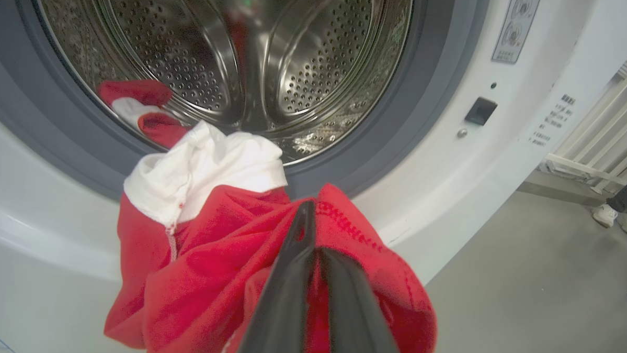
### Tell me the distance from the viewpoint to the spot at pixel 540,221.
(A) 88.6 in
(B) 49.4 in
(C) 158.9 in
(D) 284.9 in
B

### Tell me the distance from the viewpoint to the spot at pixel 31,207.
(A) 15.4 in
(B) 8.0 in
B

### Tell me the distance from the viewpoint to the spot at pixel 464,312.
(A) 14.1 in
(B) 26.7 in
B

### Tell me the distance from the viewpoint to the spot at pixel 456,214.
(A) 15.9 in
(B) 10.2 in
B

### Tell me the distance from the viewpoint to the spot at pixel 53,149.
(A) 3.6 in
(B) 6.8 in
B

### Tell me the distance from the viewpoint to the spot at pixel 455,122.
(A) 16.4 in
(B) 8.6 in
B

